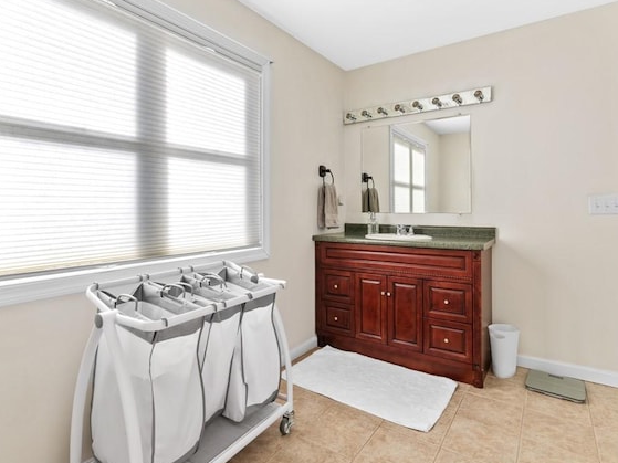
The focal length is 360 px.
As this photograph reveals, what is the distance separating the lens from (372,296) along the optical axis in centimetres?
285

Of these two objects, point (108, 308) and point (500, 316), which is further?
point (500, 316)

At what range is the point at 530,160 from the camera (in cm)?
273

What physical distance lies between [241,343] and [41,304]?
0.83 m

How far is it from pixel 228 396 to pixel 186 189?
1119 millimetres

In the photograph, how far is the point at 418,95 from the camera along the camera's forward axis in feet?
10.3

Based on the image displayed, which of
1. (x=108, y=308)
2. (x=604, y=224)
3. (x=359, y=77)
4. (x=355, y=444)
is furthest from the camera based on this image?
(x=359, y=77)

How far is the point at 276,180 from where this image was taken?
269 cm

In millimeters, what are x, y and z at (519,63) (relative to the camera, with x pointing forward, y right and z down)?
(2731, 1544, -1241)

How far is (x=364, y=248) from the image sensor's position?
9.35 ft

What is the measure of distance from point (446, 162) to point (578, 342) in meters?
1.57

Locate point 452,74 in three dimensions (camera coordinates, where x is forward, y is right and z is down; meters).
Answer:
(2.99, 1.16, -1.28)

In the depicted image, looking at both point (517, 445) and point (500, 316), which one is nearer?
point (517, 445)

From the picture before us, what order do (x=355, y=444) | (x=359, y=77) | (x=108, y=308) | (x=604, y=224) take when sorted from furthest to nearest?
(x=359, y=77) → (x=604, y=224) → (x=355, y=444) → (x=108, y=308)

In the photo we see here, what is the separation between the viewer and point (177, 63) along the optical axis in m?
1.97

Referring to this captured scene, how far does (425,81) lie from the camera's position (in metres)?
3.10

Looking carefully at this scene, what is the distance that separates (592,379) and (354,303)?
5.41 feet

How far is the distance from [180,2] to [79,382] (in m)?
1.95

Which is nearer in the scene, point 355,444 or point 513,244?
point 355,444

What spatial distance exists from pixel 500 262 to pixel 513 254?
0.36 ft

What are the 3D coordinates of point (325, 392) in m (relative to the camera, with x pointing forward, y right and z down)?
(2.37, 0.10, 1.03)

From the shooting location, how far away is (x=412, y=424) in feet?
6.68

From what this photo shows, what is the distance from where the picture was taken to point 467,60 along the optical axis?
2923 mm
